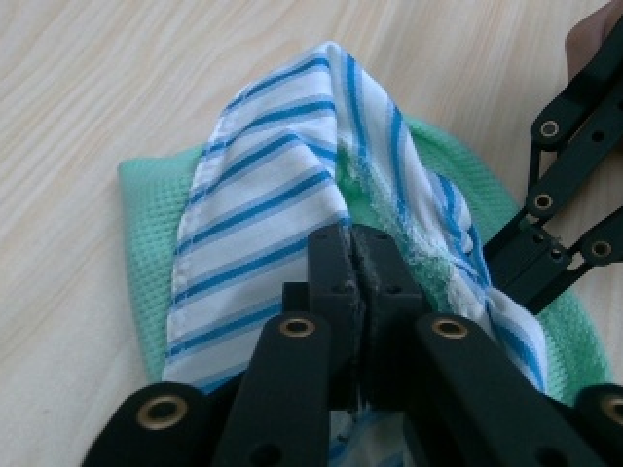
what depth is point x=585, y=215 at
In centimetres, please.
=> 18.9 centimetres or so.
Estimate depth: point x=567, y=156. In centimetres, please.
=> It's about 12.5 centimetres away.
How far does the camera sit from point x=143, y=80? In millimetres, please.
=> Its depth is about 191 millimetres.
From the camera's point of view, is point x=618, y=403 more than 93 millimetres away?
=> no
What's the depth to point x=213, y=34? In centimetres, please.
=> 20.9 centimetres or so.
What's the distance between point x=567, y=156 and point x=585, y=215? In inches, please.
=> Close to 3.2 inches.
